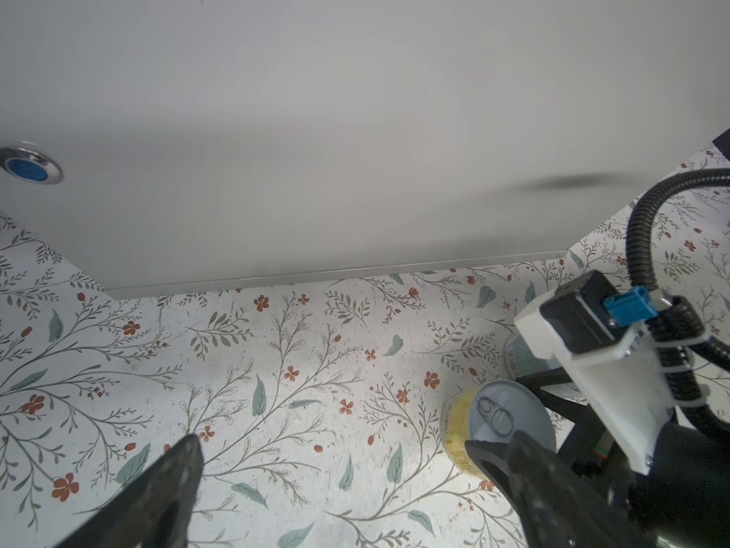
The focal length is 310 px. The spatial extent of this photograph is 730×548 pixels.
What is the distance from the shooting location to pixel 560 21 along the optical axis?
154 mm

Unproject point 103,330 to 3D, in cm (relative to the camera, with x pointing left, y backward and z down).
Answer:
(26.2, -29.6, 5.3)

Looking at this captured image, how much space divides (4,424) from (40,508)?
0.078 metres

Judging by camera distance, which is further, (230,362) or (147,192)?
(230,362)

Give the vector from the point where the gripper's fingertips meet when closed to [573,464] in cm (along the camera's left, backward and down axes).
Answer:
(-11.9, -7.9, 4.7)

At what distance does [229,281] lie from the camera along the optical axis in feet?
1.053

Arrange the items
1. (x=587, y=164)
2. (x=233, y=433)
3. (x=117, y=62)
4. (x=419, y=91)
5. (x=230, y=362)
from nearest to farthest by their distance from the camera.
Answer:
(x=117, y=62)
(x=419, y=91)
(x=587, y=164)
(x=233, y=433)
(x=230, y=362)

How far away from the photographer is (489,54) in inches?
6.36

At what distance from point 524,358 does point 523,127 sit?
207 millimetres

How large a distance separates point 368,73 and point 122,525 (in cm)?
18.1

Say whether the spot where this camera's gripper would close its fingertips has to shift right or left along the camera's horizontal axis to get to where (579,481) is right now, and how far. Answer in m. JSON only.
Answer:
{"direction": "right", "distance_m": 0.055}

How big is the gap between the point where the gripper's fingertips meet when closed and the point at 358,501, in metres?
0.224

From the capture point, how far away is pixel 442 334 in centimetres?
35.1

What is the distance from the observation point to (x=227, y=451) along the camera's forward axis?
27.1 centimetres

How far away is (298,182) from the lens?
0.216 m

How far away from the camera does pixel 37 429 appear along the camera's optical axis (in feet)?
0.835

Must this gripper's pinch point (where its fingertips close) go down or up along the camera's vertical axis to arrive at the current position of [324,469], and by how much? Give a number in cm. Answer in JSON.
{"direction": "down", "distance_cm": 11.5}

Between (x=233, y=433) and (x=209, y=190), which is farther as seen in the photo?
(x=233, y=433)

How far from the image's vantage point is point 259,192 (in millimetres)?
218

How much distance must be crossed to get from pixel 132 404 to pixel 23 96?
0.240 m

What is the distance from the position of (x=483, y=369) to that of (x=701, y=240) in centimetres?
42.1

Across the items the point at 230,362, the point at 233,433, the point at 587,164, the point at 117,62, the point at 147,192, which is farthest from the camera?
the point at 230,362

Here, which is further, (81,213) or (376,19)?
(81,213)

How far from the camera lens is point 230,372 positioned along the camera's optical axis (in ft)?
0.981

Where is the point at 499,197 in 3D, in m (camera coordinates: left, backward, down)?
(-0.117, -0.275, -0.063)

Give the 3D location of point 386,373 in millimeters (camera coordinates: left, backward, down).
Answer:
(-22, -323, 97)

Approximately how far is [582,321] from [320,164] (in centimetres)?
17.6
